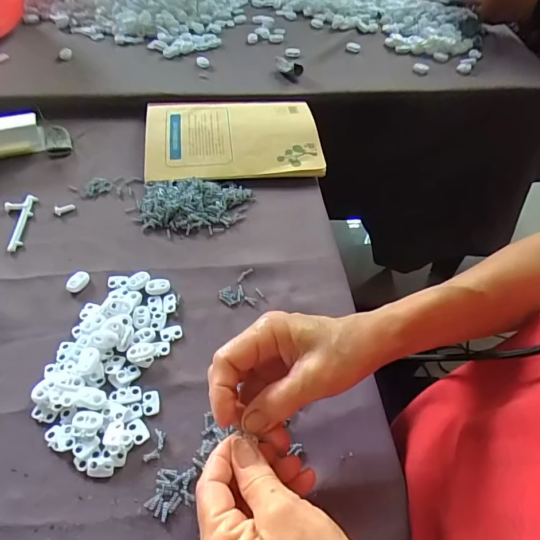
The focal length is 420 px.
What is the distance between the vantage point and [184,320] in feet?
1.248

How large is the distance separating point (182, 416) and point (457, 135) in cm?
55.5

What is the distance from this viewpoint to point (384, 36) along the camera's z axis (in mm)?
707

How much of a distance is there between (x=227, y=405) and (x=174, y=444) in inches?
3.49

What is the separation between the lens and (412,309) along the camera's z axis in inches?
11.59

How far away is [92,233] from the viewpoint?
0.442m

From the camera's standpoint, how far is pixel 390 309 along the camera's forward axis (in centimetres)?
29.6

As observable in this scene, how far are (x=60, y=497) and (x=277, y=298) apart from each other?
229 millimetres

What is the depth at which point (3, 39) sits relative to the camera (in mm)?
648

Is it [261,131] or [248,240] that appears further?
[261,131]

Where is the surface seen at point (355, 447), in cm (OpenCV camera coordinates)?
(6.4, 13.4, 31.9)

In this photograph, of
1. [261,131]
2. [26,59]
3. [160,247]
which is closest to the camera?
[160,247]

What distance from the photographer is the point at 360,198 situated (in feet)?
2.257

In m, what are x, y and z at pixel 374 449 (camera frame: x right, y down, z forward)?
(0.078, 0.135, 0.319)

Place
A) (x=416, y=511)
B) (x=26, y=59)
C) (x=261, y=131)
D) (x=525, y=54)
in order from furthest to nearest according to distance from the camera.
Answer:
(x=525, y=54)
(x=26, y=59)
(x=261, y=131)
(x=416, y=511)

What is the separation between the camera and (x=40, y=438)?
314 mm

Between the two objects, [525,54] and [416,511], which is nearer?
[416,511]

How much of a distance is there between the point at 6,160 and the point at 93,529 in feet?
1.376

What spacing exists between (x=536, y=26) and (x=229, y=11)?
0.540m

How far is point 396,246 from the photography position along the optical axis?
79.1 centimetres

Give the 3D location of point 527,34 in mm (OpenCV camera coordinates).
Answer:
(463, -423, 761)

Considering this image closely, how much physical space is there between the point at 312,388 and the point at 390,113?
0.484 metres

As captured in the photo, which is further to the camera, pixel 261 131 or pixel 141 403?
pixel 261 131
